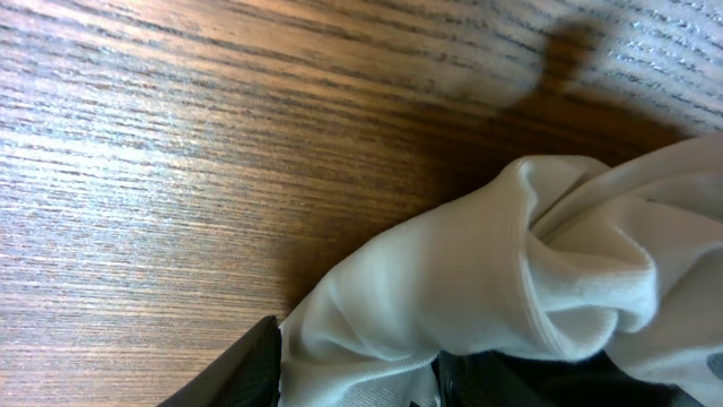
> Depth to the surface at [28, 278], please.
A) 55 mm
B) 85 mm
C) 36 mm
B
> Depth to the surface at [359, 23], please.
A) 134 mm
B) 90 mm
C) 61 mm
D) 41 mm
C
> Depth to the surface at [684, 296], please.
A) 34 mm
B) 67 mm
B
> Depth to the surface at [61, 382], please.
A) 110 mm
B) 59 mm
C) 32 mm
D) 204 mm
A
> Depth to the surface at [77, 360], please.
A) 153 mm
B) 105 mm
B
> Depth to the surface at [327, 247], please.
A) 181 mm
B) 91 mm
B
